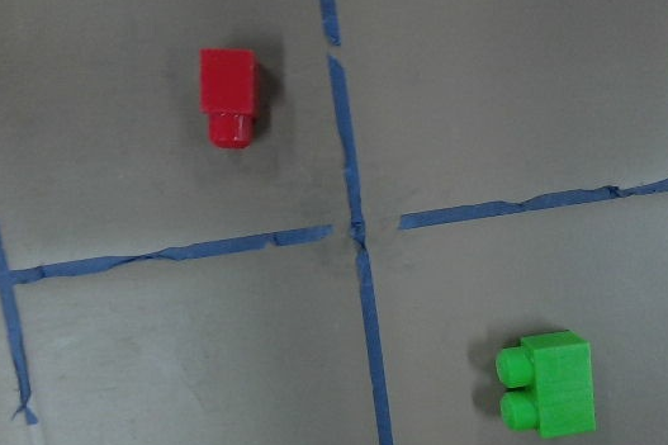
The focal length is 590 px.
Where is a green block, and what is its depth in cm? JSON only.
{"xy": [545, 373], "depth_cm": 38.7}
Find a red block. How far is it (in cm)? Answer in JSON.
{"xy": [227, 69], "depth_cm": 35.1}
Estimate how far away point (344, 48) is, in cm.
38.4
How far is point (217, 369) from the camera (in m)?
0.41
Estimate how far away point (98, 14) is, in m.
0.37
